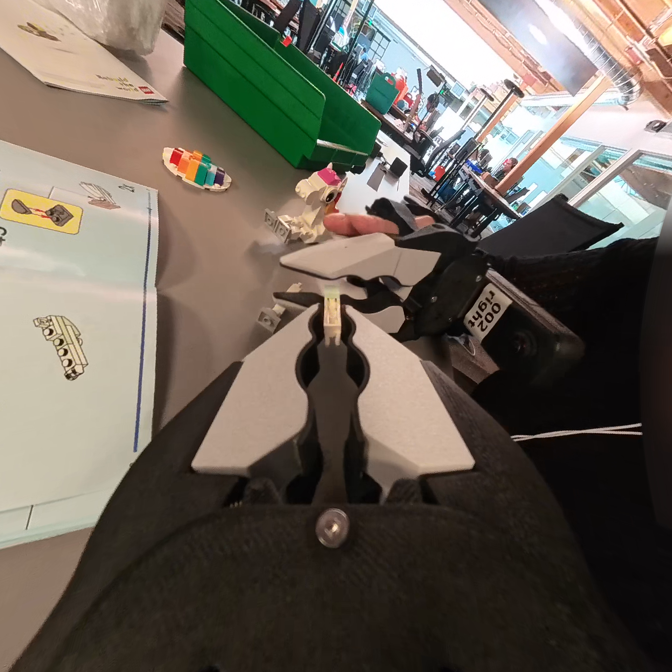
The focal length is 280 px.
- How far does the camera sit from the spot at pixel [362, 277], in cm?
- approximately 17 cm
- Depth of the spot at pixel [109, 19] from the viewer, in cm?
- approximately 32 cm
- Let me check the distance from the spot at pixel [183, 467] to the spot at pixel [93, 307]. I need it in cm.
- approximately 12 cm
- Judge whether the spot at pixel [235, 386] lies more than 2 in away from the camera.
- yes
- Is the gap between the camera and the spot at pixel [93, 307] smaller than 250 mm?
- yes
